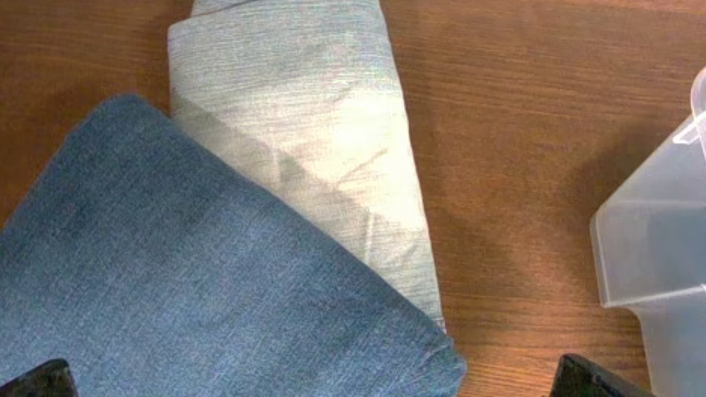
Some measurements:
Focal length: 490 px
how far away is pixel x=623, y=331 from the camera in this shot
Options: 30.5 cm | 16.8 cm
30.5 cm
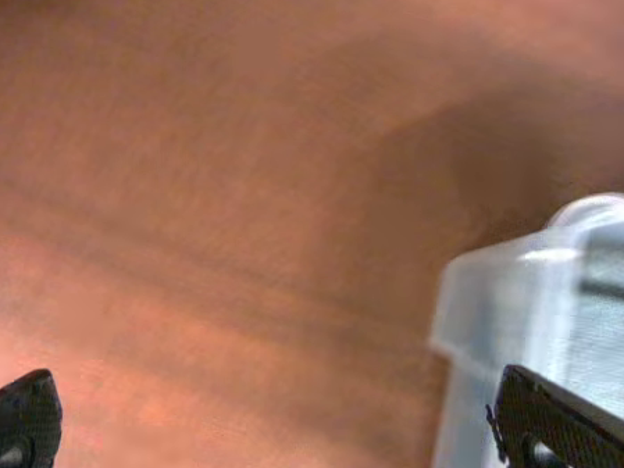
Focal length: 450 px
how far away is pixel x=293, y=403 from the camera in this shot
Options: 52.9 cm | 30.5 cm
30.5 cm
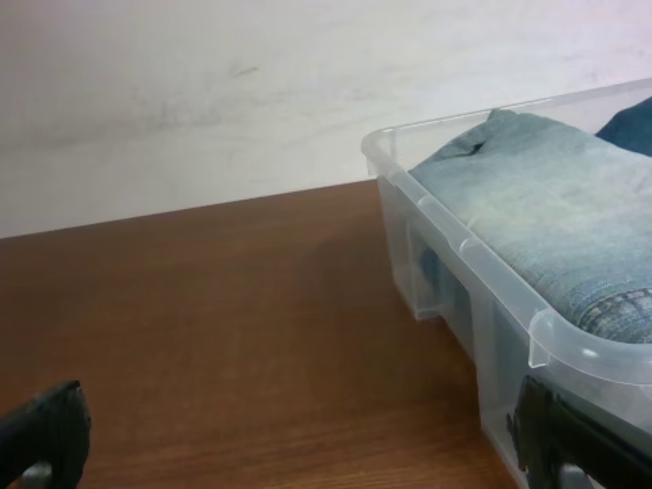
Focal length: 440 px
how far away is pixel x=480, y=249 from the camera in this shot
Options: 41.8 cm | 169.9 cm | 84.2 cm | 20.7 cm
20.7 cm
